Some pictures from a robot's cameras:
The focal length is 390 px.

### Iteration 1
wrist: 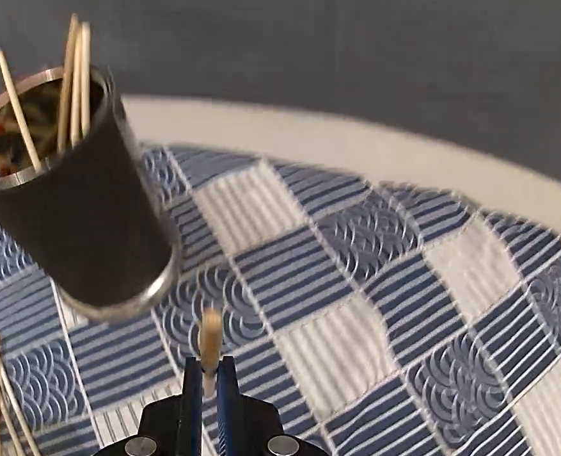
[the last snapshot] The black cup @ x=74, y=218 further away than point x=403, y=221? no
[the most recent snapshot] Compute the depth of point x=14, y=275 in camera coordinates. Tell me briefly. Point x=14, y=275 has a depth from the camera of 30.5 cm.

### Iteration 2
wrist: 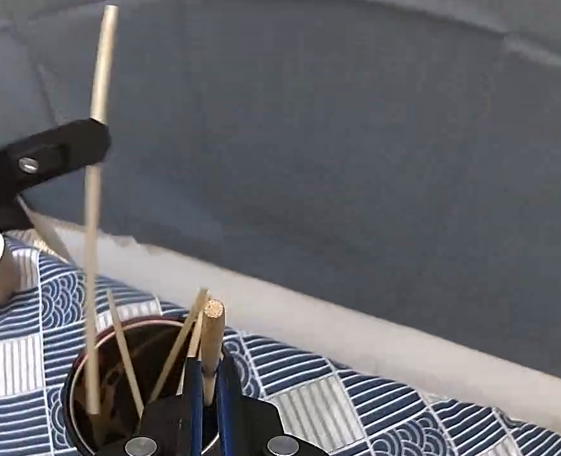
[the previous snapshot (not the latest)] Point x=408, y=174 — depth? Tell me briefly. The distance between the lens and point x=408, y=174 is 37.0 cm.
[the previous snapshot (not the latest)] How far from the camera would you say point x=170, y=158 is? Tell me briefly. From where the picture was taken, point x=170, y=158 is about 37.8 cm away.
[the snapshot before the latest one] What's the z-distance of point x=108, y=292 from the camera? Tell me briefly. Point x=108, y=292 has a depth from the camera of 26.3 cm.
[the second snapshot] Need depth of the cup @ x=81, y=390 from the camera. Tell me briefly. The estimated depth of the cup @ x=81, y=390 from the camera is 20.0 cm.
